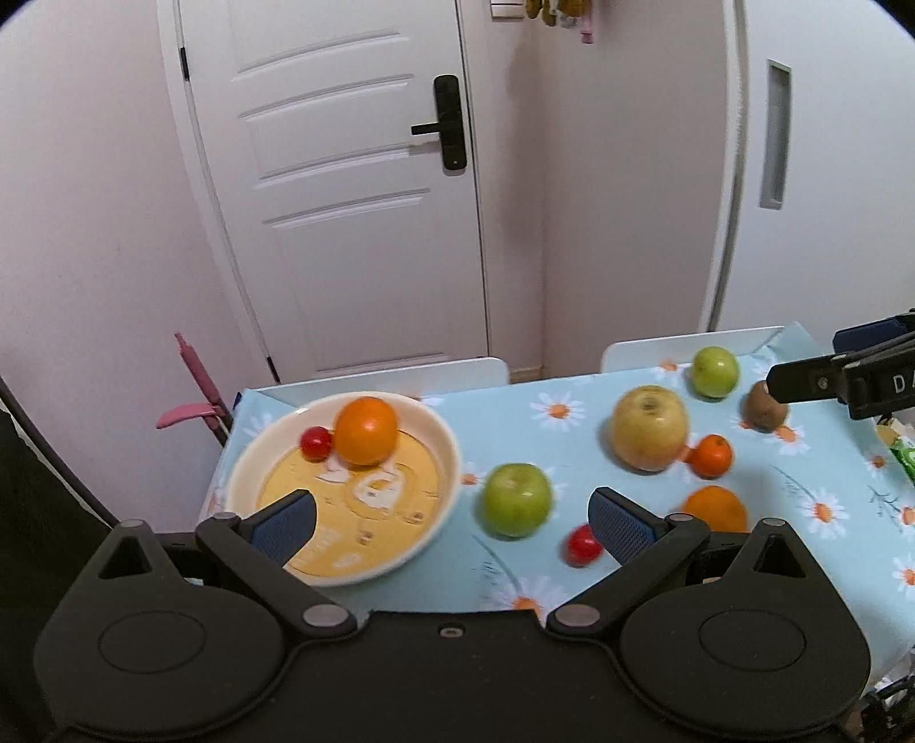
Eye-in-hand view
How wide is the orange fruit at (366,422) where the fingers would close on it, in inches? approx. 2.1 inches
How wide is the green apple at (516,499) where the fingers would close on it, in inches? approx. 2.0 inches
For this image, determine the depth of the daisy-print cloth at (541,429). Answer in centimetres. approx. 39.5 centimetres
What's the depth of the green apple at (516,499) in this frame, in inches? approx. 11.3 inches
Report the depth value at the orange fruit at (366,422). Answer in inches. approx. 13.7 inches
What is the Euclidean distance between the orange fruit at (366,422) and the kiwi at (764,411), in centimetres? approx. 38.0 centimetres
